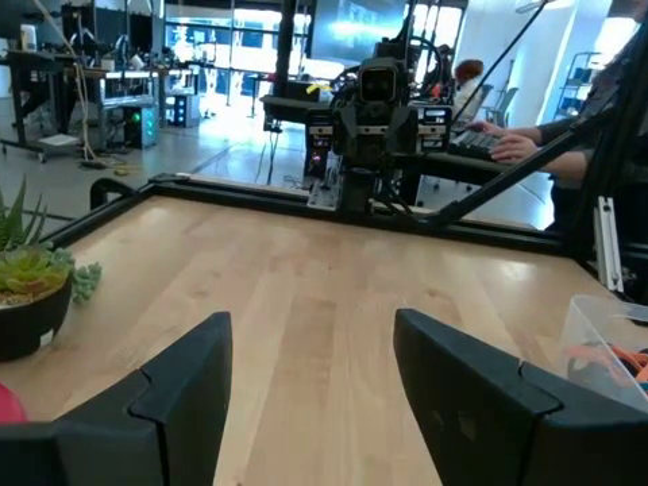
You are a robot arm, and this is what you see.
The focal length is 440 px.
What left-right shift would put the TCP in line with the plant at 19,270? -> 7.9 inches left
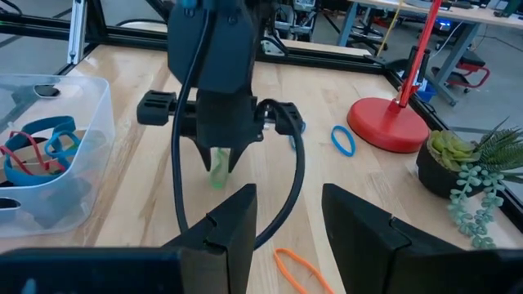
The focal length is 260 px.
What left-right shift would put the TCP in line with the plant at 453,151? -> 9.7 inches right
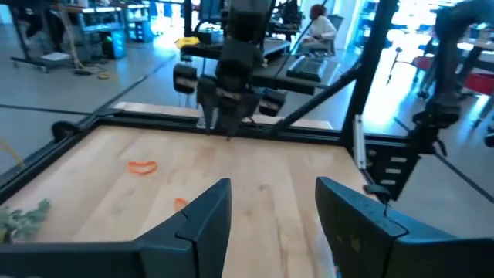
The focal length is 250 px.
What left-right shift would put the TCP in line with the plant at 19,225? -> 13.4 inches left
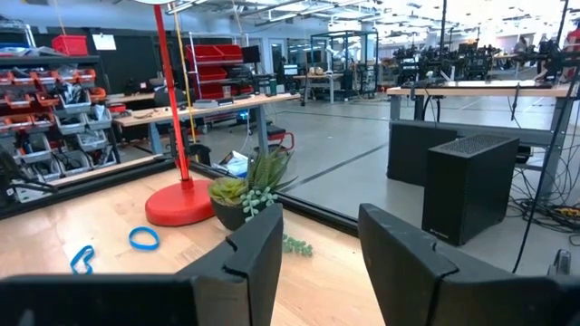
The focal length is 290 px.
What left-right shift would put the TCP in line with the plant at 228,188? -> 4.1 inches left
